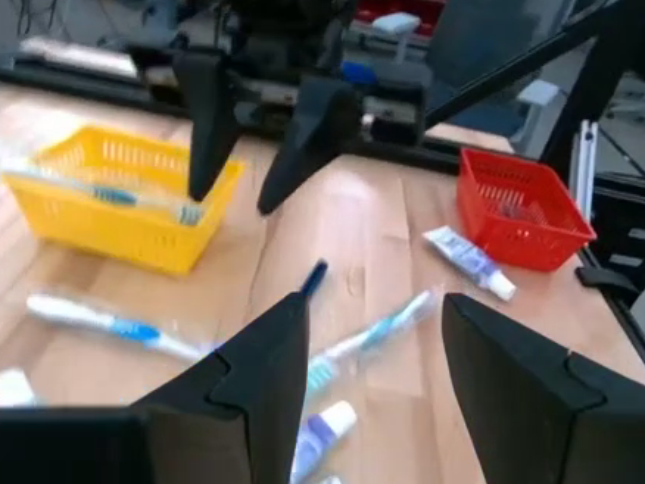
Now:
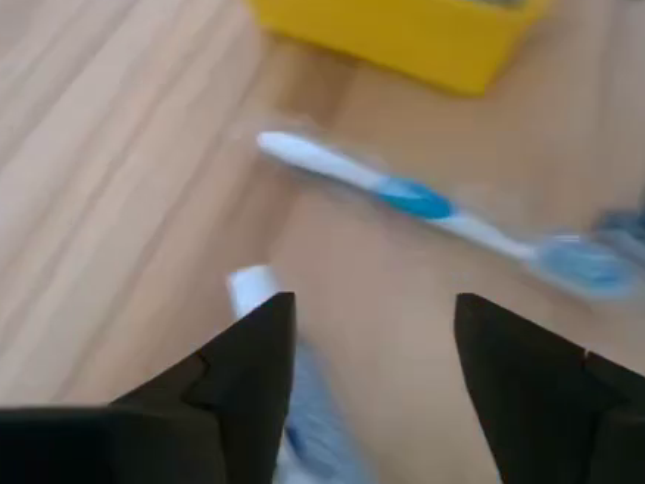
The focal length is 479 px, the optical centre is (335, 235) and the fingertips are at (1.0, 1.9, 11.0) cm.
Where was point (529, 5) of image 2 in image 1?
[205, 224]
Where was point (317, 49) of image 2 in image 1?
[76, 248]
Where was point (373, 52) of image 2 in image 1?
[115, 250]
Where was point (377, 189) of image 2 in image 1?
[109, 327]
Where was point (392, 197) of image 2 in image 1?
[119, 332]
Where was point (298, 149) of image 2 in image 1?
[57, 305]
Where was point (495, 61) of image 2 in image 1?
[190, 254]
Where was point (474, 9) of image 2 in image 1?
[174, 227]
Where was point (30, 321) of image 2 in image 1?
out of view
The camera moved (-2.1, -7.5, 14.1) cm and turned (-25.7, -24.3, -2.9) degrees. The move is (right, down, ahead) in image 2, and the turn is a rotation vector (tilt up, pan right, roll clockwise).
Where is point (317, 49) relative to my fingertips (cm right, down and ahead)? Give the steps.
In image 1: (76, 248)
Lens distortion: small, but the parallax is too slight for a reliable depth
Depth ≈ 24.4 cm
Right of the camera = (x - centre x) × depth / focal length = (317 - 335) × 24.4 / 479 = -0.9 cm
Down from the camera = (y - centre y) × depth / focal length = (49 - 235) × 24.4 / 479 = -9.5 cm
Offset = (right, down, depth) - fingertips = (-0.9, -9.5, 24.4) - (1.0, 1.9, 11.0) = (-1.9, -11.4, 13.4) cm
Between the fingers? no
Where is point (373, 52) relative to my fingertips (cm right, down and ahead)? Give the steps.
In image 1: (115, 250)
Lens distortion: small
Corrected for the turn = (115, 250) rotated by (25.7, 24.3, 2.9) degrees = (331, 23)
Shift in x = 331 - 373 = -42 px
Pixels from centre = 331 - 335 = -4 px
Depth = (focal length × move right - pixels from centre × move ahead) / shift = (479 × (-2.1) - (-4) × 14.1) / (-42) = (-1005.9 - (-56.4)) / (-42) = -949.5 / (-42) = 22.6 cm
Right of the camera = (x - centre x) × depth / focal length = (373 - 335) × 22.6 / 479 = 1.8 cm
Down from the camera = (y - centre y) × depth / focal length = (52 - 235) × 22.6 / 479 = -8.6 cm
Offset = (right, down, depth) - fingertips = (1.8, -8.6, 22.6) - (1.0, 1.9, 11.0) = (0.8, -10.5, 11.6) cm
Between the fingers? no
